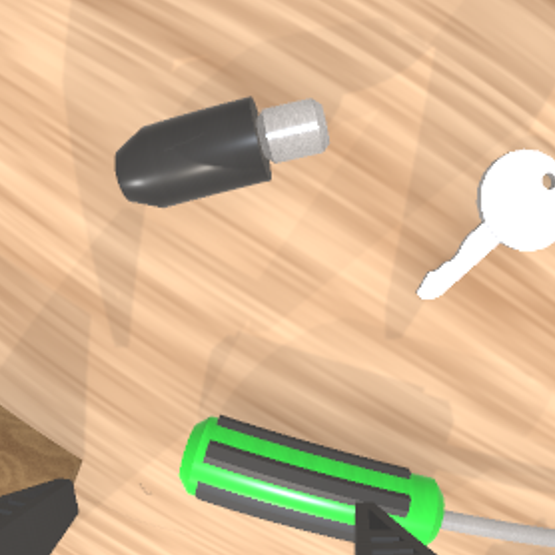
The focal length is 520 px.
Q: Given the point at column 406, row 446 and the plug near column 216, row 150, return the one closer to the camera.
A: the plug near column 216, row 150
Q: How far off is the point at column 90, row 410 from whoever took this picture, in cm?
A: ~13 centimeters
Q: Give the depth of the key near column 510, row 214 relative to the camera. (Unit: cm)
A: ~11 centimeters
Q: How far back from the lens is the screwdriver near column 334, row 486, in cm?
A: ~10 centimeters
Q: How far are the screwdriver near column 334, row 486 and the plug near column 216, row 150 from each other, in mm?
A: ~74 millimeters
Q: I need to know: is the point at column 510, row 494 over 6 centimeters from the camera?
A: yes
